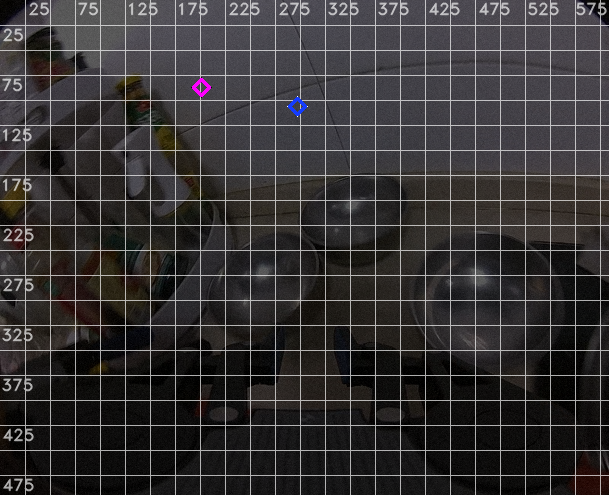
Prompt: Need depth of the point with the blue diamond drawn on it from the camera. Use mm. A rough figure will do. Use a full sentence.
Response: The point with the blue diamond drawn on it sits 282 millimeters from the camera.

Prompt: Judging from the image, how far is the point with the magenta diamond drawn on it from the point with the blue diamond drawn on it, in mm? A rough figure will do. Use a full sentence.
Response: The 3D distance between the point with the magenta diamond drawn on it and the point with the blue diamond drawn on it comes to 132 millimeters.

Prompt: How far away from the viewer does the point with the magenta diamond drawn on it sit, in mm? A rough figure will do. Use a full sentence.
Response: The point with the magenta diamond drawn on it lies at roughly 294 millimeters from the camera.

